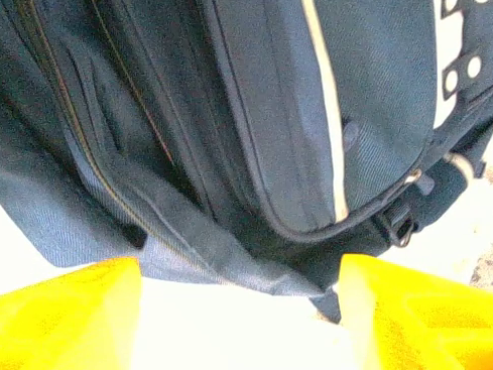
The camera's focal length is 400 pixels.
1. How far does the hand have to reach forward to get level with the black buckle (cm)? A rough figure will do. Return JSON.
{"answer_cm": 16}
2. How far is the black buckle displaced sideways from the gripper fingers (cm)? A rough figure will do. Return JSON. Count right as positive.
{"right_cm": 12}
